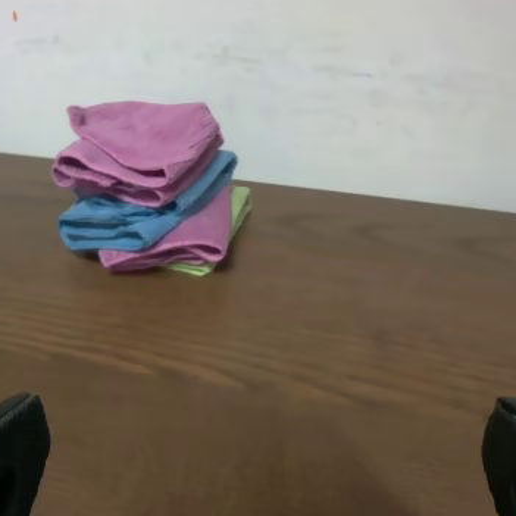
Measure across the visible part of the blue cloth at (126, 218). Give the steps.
True span: about 15.6 cm
Edge pixels: (64, 240), (224, 185)
Span in pixels = sqrt((224 - 64)^2 + (240 - 185)^2) = 169 px
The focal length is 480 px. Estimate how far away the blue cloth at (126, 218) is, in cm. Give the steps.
Distance from the camera = focal length * true span / span in pixels = 480 * 15.6 / 169 = 44.3 cm
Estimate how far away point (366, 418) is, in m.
0.308
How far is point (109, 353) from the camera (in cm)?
34.2
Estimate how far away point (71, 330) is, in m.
0.361
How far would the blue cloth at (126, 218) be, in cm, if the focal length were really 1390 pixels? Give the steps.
Distance from the camera = focal length * true span / span in pixels = 1390 * 15.6 / 169 = 128.3 cm
